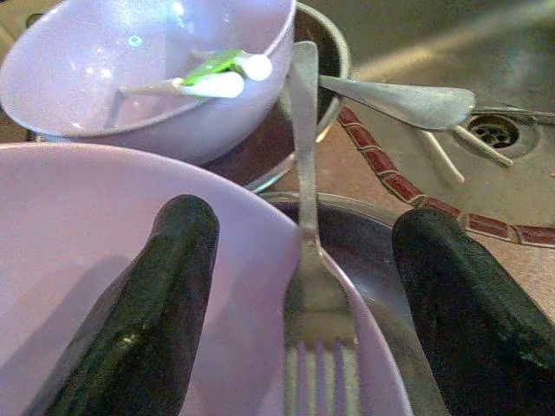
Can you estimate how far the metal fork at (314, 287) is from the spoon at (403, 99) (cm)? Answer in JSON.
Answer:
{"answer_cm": 8.7}
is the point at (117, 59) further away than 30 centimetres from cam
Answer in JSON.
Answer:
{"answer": false}
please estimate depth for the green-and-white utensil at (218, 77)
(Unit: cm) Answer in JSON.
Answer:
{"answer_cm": 12.0}
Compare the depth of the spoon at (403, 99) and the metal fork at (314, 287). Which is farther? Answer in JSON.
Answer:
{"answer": "spoon"}
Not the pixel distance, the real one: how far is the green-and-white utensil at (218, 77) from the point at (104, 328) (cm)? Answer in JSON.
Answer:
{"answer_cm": 9.1}
